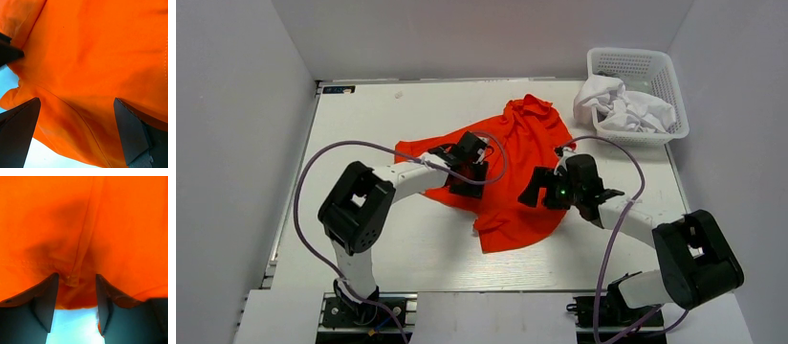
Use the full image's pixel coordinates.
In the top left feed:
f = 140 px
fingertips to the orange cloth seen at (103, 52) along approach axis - 5 centimeters
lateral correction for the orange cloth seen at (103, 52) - 3 centimeters right
